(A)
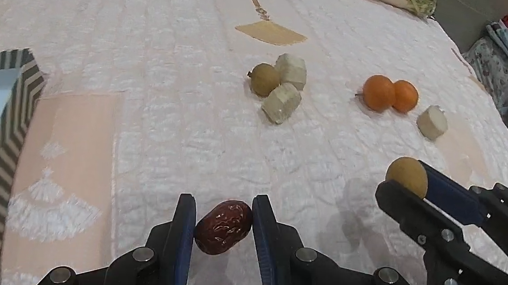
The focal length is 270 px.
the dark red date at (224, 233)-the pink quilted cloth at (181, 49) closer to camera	the dark red date
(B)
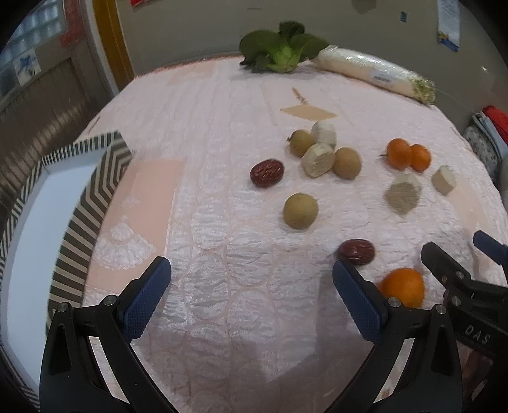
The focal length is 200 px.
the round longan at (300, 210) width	2.3 cm
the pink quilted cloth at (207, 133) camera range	20.4 cm
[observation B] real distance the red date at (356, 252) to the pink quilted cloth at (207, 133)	18.7 cm
